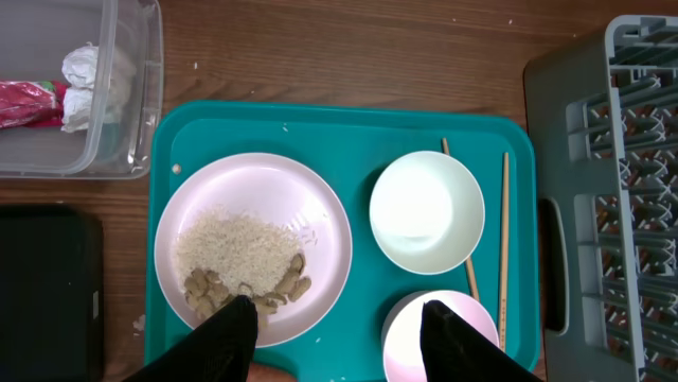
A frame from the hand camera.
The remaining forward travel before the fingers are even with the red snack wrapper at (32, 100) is 23.5 centimetres.
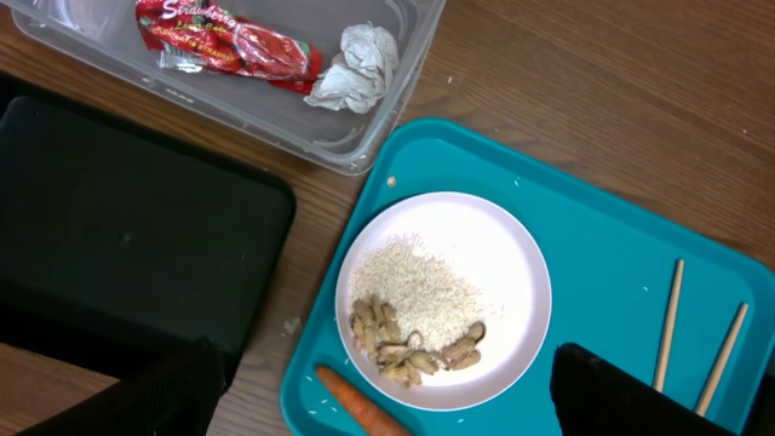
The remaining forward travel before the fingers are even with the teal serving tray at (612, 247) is 24.8 centimetres.
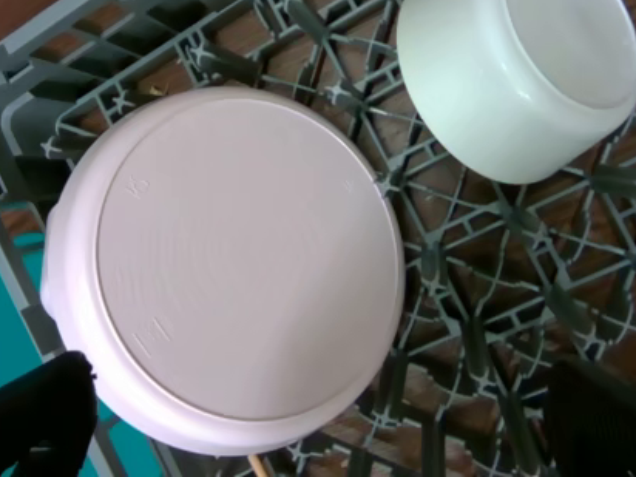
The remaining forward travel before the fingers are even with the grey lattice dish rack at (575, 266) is 18.6 centimetres.
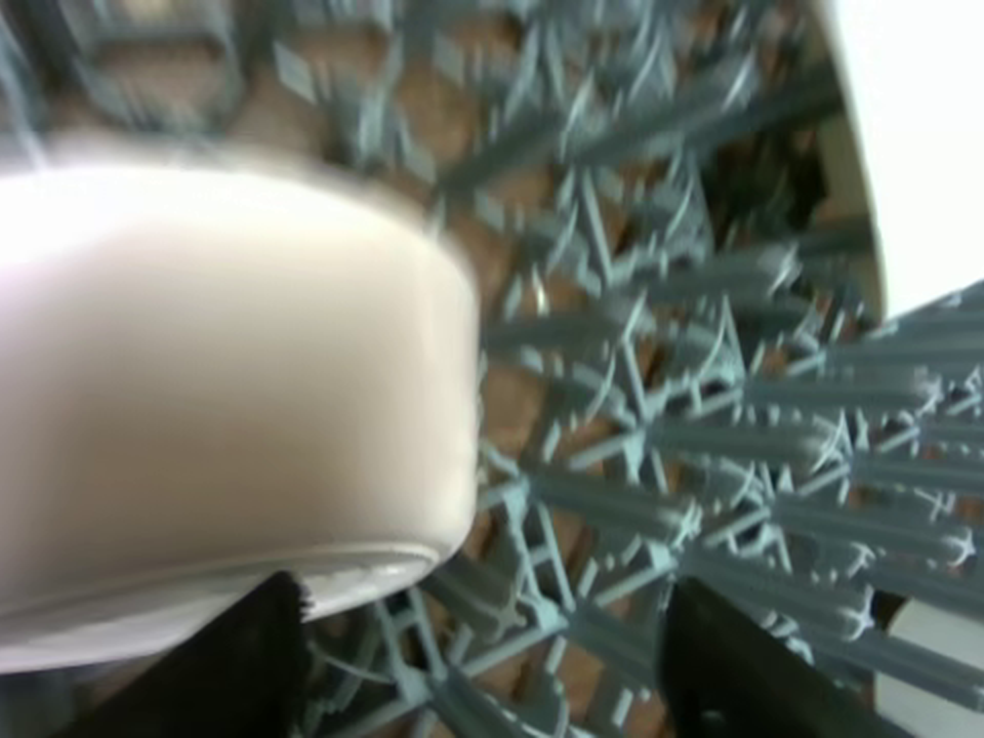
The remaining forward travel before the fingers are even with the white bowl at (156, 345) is 1.7 centimetres.
